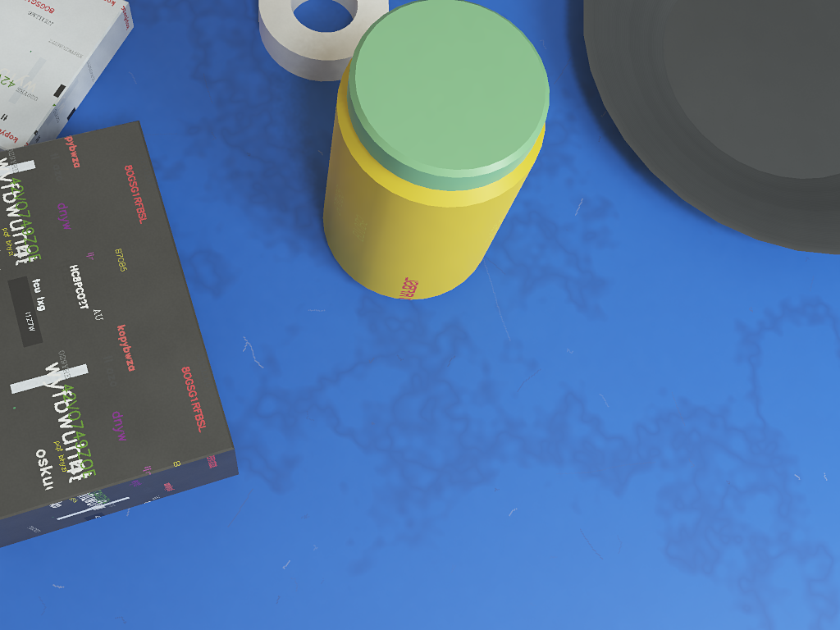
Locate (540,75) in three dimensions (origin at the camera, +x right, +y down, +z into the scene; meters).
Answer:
(0.043, -0.086, 0.372)

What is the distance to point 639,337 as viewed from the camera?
0.486 metres

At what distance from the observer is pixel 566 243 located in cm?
49.6

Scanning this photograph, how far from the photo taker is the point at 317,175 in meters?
0.489

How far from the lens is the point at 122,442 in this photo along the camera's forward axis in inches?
14.99

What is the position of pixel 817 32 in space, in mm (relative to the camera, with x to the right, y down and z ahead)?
(209, -149, 549)

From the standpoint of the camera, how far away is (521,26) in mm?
530

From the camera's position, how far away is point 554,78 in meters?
0.523

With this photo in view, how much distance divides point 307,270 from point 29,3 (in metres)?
0.174

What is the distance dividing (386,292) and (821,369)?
8.27 inches

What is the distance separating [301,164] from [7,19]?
0.145m

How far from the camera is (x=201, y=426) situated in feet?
1.267

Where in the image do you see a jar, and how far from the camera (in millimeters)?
[431, 144], 357 millimeters

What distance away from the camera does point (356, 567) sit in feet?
1.431

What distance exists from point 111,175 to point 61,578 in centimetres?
16.3

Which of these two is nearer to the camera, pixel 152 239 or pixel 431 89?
pixel 431 89

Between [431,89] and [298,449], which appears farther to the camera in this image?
[298,449]
